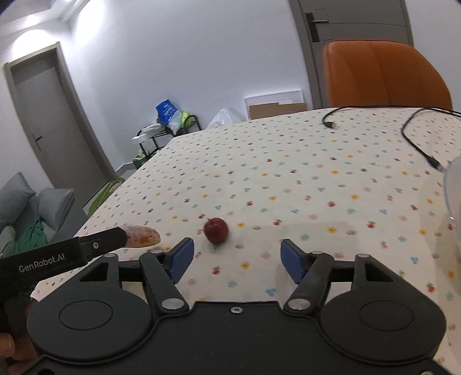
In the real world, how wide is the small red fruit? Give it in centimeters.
about 2.3cm
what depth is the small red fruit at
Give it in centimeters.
about 19.2cm
